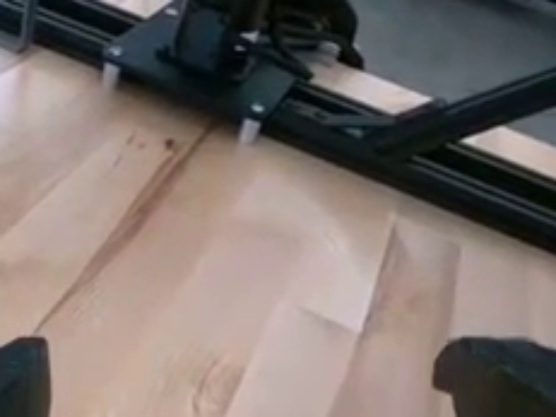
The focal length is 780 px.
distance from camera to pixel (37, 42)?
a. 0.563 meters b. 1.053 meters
a
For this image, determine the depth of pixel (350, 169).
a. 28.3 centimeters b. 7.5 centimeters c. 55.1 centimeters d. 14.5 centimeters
c
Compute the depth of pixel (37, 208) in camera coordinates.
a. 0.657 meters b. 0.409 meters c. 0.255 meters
b
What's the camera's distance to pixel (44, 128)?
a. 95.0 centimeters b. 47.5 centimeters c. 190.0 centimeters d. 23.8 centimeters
b
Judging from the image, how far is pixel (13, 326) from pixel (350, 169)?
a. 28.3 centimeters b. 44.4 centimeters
a
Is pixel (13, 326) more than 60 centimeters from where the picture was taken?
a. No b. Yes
a
